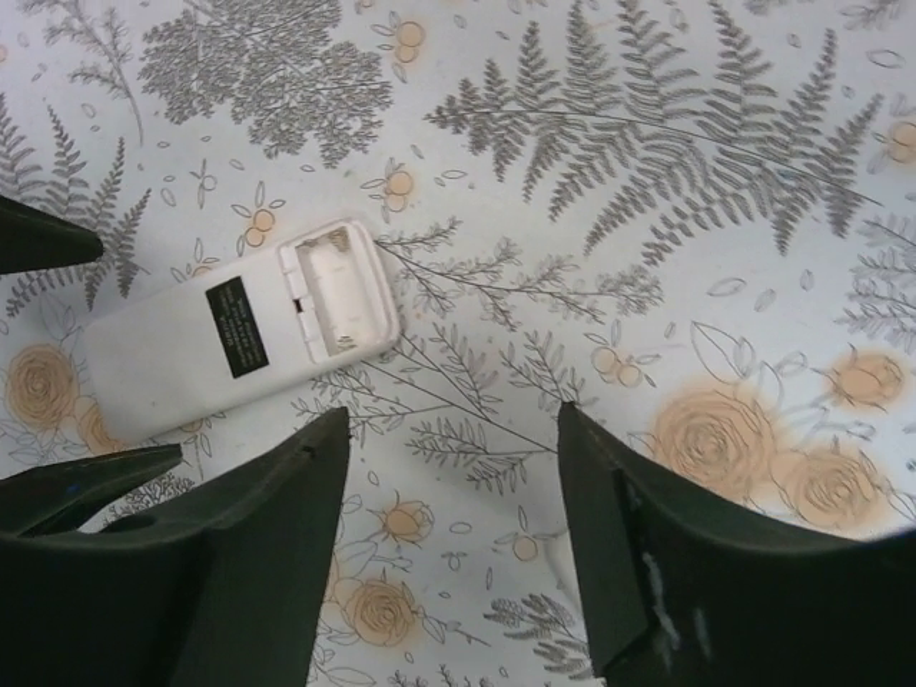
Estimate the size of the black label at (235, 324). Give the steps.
True span: about 3.7 cm
Edges: (222, 283), (252, 371)
Span in pixels = sqrt((252 - 222)^2 + (371 - 283)^2) = 93 px
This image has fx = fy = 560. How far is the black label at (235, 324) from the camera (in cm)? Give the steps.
Depth = focal length * true span / span in pixels = 560 * 3.7 / 93 = 22.3 cm
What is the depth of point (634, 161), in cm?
20.5
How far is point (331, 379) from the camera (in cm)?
22.9
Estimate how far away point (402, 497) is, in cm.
22.2
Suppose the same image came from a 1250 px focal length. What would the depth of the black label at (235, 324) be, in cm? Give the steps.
Depth = focal length * true span / span in pixels = 1250 * 3.7 / 93 = 49.7 cm
